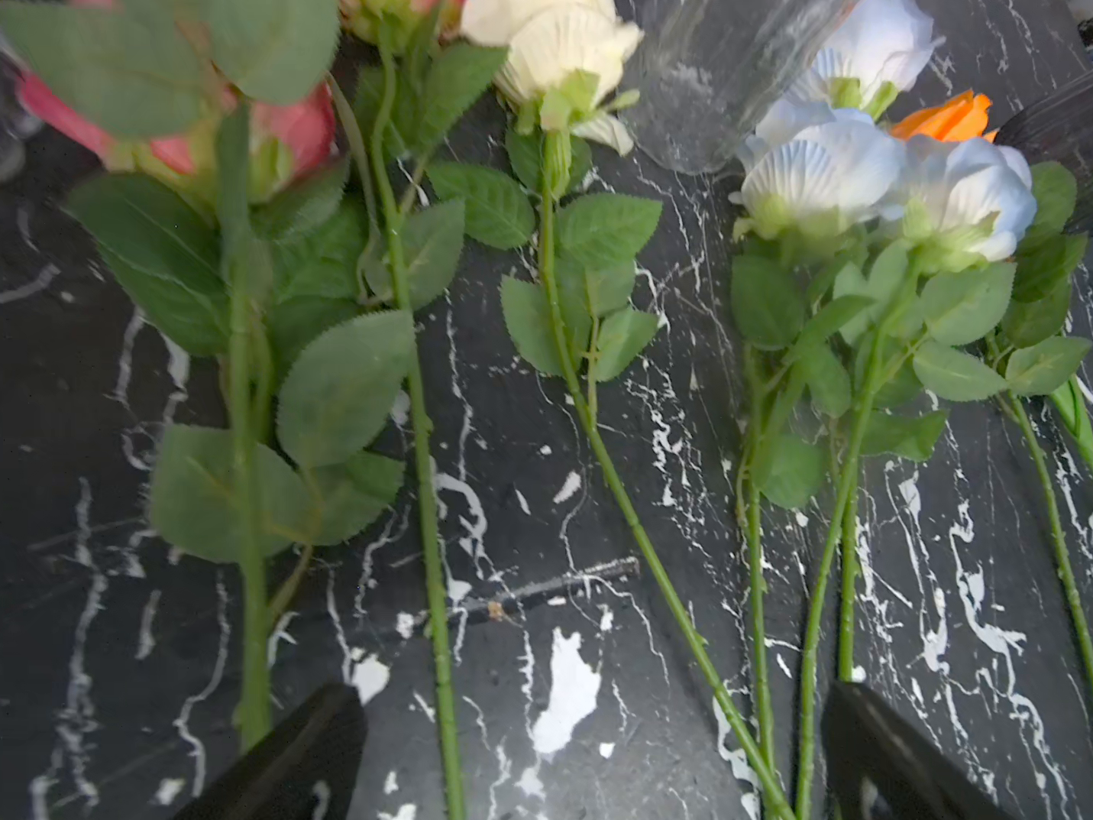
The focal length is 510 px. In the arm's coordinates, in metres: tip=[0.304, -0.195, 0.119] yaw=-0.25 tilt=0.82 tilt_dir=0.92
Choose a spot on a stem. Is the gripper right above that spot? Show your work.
Stem: at (545, 234)
Spot straight below the gripper: (488, 641)
Error right in the image ~ 0.014 m
Error up in the image ~ 0.155 m
Image right, in the arm's axes = (cos(yaw), sin(yaw)) = (cos(-0.25), sin(-0.25)) = (0.969, -0.247)
Image up, in the arm's axes = (-sin(yaw), cos(yaw)) = (0.247, 0.969)
Move = error right * image right + error up * image up = 0.014 * (0.969, -0.247) + 0.155 * (0.247, 0.969) = (0.052, 0.147) m
New position = tip + move = (0.304, -0.195) + (0.052, 0.147) = (0.356, -0.048) m
Distance to move = sqrt(0.052**2 + 0.147**2) = 0.156 m
Lined up (within 0.02 m)? 0.156 >= 0.02, so no
